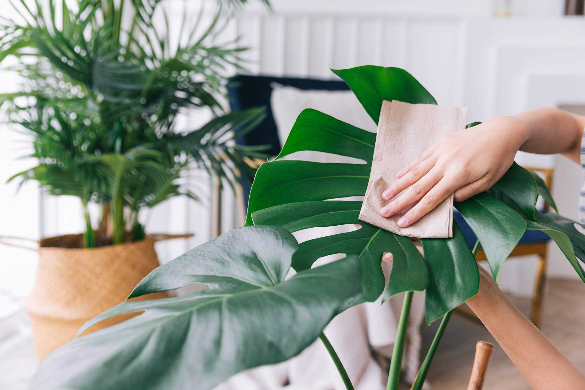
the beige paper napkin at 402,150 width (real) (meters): 0.10
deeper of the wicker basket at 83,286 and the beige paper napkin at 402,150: wicker basket
